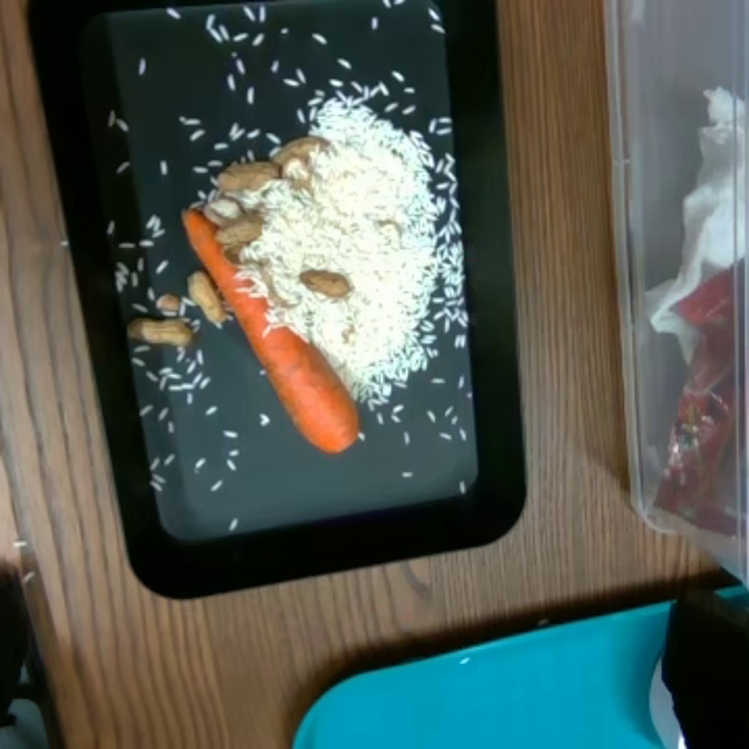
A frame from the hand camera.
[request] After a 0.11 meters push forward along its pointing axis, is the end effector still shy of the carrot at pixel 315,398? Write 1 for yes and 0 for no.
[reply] 1
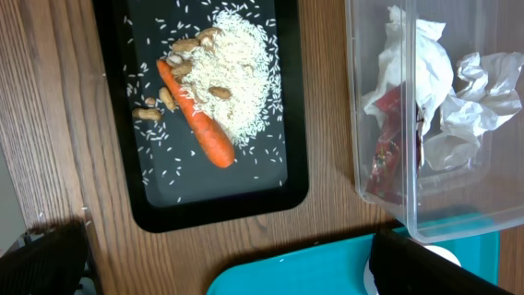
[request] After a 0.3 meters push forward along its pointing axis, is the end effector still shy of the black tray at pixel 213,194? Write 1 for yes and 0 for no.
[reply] 0
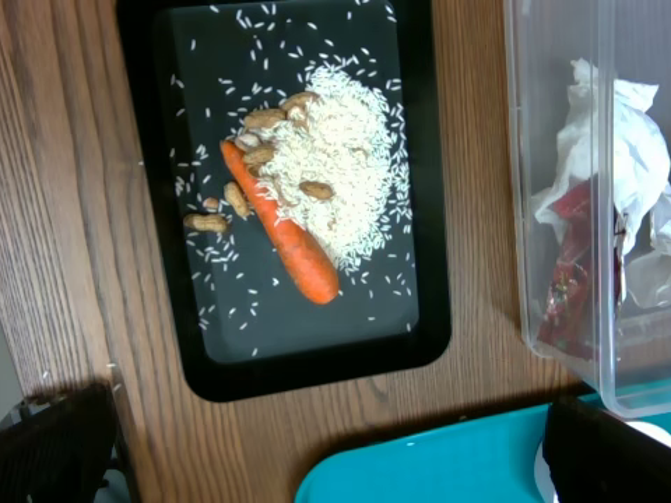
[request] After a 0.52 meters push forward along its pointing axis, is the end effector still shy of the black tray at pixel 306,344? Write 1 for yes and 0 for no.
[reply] 0
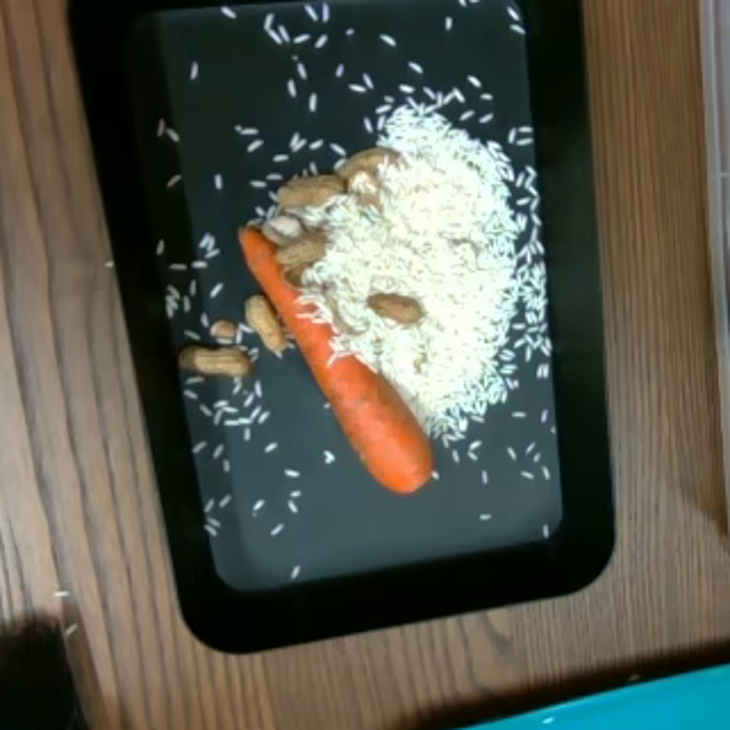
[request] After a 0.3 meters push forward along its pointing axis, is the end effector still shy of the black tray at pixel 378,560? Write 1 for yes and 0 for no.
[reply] 0
